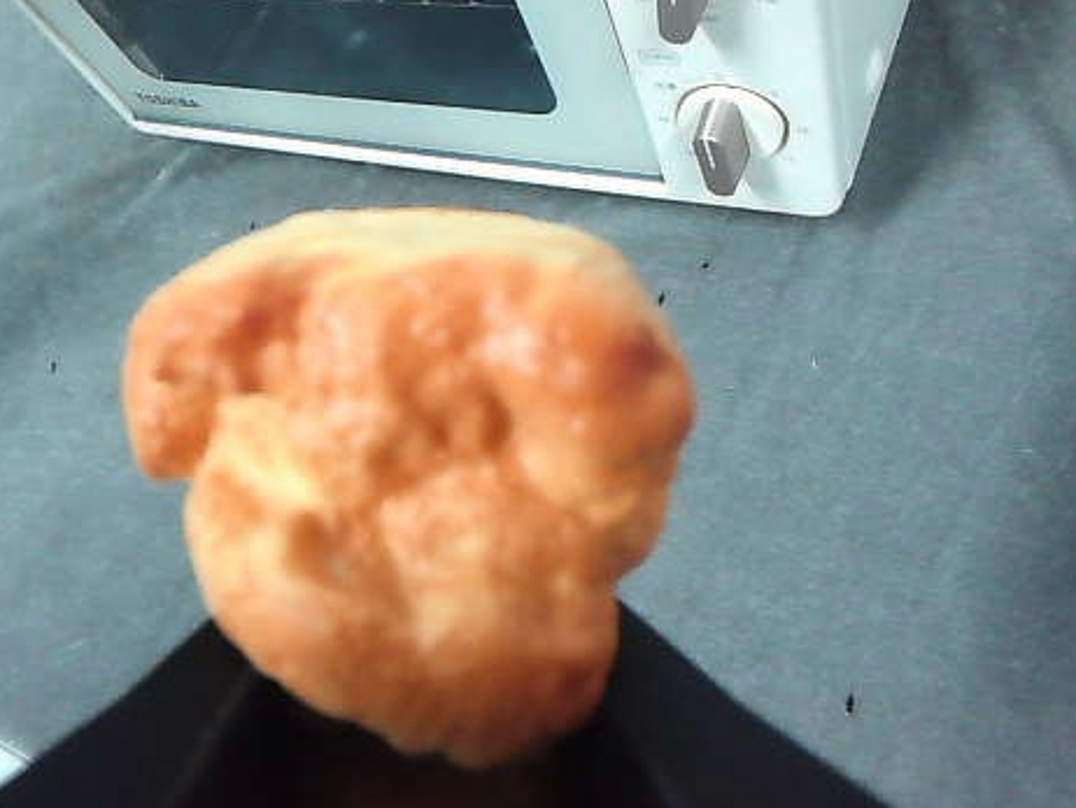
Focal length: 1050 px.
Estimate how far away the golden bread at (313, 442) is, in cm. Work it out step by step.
Real size: about 4.5 cm
Opposite edges: (125, 391), (658, 536)
Size in pixels = sqrt((658 - 125)^2 + (536 - 391)^2) = 552 px
Depth = focal length * real size / size in pixels = 1050 * 4.5 / 552 = 8.6 cm
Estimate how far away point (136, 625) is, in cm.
43.3
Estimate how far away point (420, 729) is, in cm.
7.8
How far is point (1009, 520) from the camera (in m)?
0.330
